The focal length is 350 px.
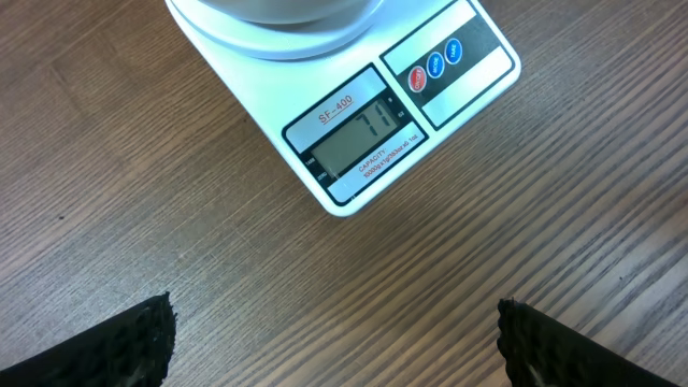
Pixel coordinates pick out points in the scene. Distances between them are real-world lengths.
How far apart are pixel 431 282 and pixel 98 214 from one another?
0.206m

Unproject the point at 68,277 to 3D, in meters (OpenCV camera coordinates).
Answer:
(-0.163, 0.049, 0.203)

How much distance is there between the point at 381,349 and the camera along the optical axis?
20.7cm

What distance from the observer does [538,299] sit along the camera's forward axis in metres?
0.215

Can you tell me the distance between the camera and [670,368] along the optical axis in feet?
0.702

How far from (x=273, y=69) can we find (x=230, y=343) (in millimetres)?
161

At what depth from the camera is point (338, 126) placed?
199 millimetres

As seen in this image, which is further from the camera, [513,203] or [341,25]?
[513,203]

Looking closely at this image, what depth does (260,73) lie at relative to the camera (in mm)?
198

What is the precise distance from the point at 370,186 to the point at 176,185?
118 millimetres

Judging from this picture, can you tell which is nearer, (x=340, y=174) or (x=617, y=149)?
(x=340, y=174)

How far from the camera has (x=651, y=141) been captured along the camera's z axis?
23.0 centimetres

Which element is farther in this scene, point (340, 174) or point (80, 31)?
point (80, 31)

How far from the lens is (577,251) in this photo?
22.0cm

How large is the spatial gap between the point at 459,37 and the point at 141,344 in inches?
8.55

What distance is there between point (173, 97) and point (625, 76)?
300mm

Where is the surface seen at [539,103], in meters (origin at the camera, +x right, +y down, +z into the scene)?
(0.128, -0.060, 0.229)

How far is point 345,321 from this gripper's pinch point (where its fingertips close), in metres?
0.120

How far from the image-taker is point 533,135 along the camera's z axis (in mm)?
227

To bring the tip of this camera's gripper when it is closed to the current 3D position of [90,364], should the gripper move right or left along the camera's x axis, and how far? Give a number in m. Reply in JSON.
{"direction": "left", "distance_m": 0.047}

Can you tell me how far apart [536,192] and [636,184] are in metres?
0.069

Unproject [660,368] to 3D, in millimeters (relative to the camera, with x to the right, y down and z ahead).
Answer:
(195, 107, 214)

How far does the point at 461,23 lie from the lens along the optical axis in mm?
210

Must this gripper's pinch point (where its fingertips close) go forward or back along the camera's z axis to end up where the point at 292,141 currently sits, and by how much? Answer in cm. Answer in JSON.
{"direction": "forward", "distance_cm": 10.1}

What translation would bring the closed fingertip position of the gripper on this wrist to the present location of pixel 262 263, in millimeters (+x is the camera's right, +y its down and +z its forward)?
(-48, 8, 114)
